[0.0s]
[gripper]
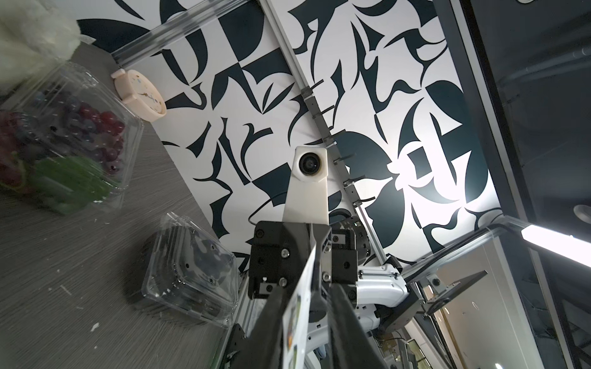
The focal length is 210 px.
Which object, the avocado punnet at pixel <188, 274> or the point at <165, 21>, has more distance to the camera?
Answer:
point at <165, 21>
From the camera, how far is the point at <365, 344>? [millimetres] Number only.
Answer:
65
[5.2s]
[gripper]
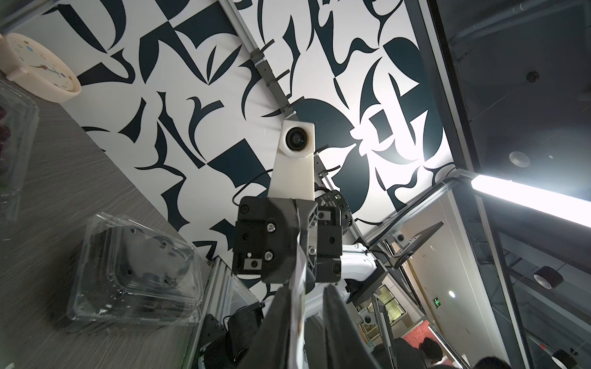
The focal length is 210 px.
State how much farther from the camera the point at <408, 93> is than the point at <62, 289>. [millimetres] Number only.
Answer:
389
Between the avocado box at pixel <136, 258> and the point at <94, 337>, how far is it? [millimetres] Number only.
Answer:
107
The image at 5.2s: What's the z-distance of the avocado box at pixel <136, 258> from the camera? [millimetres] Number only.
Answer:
340
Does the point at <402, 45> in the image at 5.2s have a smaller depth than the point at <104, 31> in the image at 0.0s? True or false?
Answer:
false
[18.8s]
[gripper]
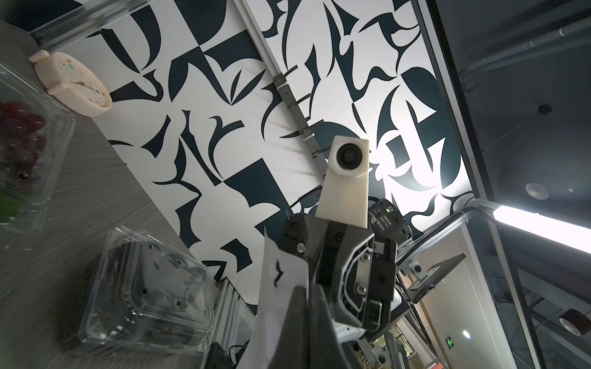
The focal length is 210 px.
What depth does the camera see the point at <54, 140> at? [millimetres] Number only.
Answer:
300
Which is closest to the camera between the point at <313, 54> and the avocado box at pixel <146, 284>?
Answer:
avocado box at pixel <146, 284>
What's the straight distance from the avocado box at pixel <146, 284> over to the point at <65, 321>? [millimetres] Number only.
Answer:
92
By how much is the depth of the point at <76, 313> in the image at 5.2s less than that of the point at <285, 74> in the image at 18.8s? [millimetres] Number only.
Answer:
341
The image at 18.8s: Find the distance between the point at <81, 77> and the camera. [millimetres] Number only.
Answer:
498
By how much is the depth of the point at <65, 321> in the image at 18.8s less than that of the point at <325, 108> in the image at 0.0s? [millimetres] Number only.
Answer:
402
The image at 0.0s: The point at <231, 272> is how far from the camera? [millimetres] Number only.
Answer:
488
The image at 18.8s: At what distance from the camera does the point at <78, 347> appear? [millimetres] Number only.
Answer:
269
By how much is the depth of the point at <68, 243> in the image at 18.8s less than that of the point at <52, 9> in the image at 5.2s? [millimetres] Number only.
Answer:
170
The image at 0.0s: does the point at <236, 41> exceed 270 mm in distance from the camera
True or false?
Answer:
true
